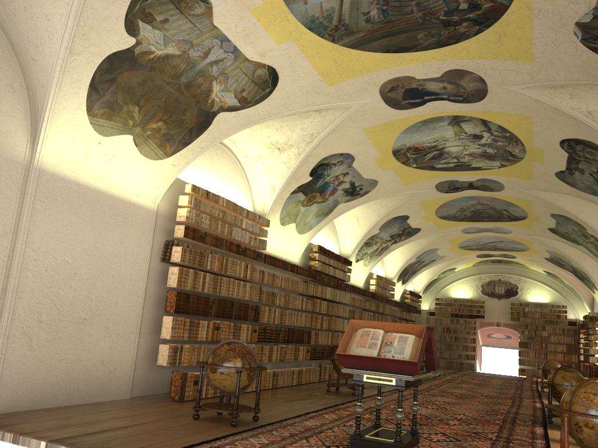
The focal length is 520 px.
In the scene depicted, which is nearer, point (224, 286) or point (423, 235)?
point (224, 286)

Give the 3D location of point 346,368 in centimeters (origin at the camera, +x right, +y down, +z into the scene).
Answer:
(74, 209, 802)

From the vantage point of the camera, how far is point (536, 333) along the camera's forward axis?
3414 centimetres

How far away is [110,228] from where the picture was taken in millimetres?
10300

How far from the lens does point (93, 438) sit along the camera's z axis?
23.5 ft

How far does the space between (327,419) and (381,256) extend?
15915mm

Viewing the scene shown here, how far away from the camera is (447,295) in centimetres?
3771

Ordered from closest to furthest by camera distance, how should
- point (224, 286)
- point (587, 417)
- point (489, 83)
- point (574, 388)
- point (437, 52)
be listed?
1. point (587, 417)
2. point (574, 388)
3. point (437, 52)
4. point (489, 83)
5. point (224, 286)

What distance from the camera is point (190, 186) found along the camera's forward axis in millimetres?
11856

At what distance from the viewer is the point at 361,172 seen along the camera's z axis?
16.8m

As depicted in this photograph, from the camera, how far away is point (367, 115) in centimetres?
1334

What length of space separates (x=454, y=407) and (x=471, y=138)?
749 cm

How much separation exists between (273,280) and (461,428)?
22.6 ft

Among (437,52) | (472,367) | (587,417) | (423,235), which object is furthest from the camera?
(472,367)

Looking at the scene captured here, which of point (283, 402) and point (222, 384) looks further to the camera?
point (283, 402)

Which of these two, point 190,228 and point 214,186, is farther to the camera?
point 214,186

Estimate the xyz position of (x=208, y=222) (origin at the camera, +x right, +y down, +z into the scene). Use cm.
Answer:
(-217, -28, 1239)

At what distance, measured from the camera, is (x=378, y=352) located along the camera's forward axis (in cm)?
781

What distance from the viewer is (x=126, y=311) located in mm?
10722

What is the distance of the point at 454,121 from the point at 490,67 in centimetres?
306

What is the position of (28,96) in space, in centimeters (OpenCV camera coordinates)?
(-455, -232, 871)

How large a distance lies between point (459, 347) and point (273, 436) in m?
30.4

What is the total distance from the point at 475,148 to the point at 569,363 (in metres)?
24.7
